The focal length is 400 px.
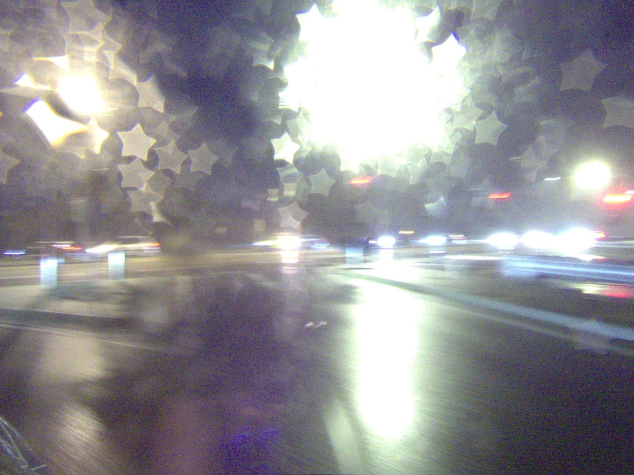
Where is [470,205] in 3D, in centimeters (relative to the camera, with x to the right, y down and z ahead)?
(851, -171, 2179)

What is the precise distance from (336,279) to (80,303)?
717 cm

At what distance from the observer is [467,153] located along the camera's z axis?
21.6 m

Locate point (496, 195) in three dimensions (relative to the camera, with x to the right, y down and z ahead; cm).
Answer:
(971, -220, 2127)

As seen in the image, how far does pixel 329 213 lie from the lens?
55.4 metres

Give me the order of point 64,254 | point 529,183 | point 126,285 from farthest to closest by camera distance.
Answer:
point 64,254
point 529,183
point 126,285

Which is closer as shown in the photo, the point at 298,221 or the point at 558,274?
the point at 558,274

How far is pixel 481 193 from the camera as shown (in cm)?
2143

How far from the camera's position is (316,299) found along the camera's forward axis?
896 cm

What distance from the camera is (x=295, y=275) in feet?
48.1

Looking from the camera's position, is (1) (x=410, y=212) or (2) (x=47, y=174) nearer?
(2) (x=47, y=174)

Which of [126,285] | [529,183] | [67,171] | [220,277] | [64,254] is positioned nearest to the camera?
[67,171]

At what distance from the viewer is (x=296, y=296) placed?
9.54 metres

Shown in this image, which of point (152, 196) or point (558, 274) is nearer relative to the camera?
point (558, 274)

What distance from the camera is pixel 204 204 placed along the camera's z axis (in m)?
52.5

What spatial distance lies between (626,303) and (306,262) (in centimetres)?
1657

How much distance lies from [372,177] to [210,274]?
7.46m

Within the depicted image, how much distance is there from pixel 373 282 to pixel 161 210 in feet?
144

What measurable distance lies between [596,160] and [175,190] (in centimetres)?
4463

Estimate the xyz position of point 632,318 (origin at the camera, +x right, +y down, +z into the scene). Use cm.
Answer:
(425, 106, 530)

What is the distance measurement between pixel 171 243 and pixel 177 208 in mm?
6049

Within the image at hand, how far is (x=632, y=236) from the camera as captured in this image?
22.8 meters

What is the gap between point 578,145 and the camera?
23.8 metres
